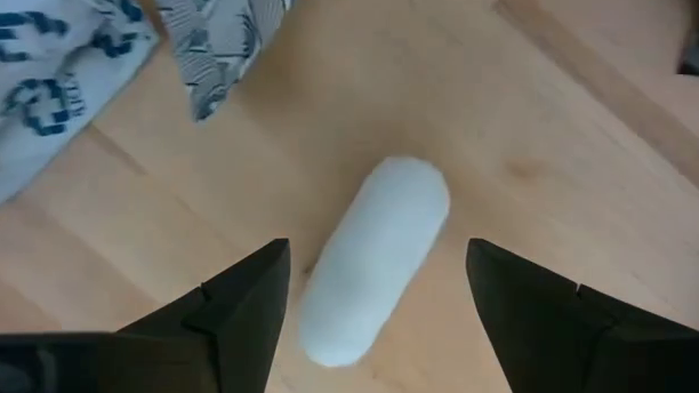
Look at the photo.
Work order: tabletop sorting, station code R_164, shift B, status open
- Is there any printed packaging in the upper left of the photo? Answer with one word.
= Yes
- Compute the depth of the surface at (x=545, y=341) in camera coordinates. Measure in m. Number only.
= 0.073
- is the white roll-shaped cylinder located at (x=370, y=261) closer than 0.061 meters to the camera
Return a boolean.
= False
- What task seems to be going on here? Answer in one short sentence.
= A gripper seems to be lining up to pick up a white, rounded cylinder.
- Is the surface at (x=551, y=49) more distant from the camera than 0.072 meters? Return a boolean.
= True
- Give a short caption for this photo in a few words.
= White cylinder between black gripper jaws
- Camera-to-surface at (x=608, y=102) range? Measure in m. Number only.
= 0.129
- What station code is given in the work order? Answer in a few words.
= R_164
